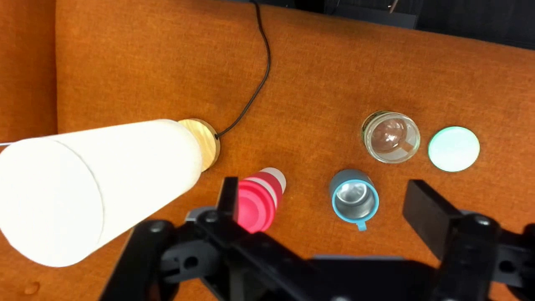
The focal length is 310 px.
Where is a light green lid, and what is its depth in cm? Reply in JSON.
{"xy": [454, 149], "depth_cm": 57.3}
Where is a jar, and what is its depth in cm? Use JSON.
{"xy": [390, 136], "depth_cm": 52.9}
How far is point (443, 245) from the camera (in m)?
0.130
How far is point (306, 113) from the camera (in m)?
0.634
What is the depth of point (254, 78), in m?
0.641
